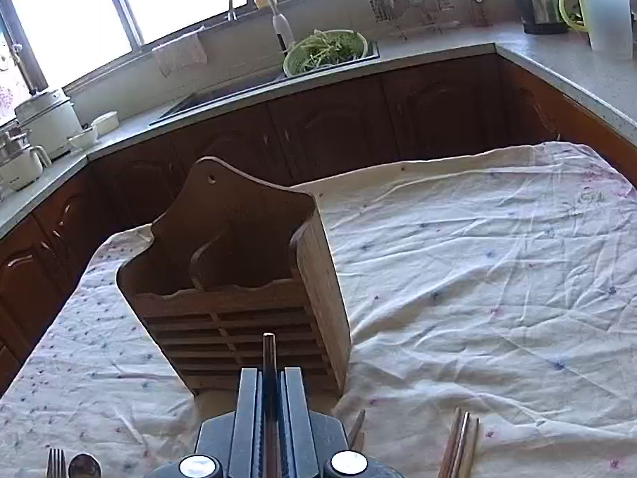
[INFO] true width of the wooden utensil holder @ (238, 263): 16.6 centimeters.
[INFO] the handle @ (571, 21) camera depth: 67.2 centimeters.
